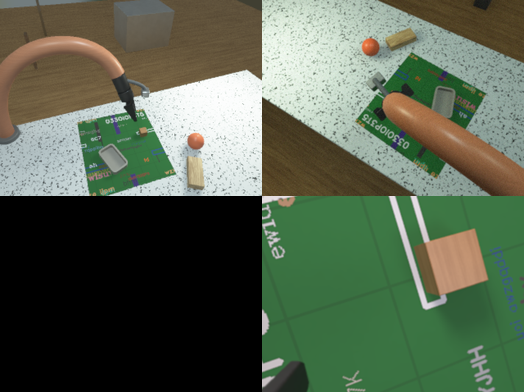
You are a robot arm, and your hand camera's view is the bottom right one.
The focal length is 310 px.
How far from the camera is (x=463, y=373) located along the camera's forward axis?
0.612 feet

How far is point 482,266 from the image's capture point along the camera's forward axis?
0.15 metres

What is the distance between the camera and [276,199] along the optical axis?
6.49 inches

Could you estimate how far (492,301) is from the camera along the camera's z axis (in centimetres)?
18.6

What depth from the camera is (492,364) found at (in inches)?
7.43

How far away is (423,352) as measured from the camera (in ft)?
0.60

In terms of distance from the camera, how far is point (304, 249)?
0.17 meters

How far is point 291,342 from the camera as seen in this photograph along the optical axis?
17.1 cm

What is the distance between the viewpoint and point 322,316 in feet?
0.57
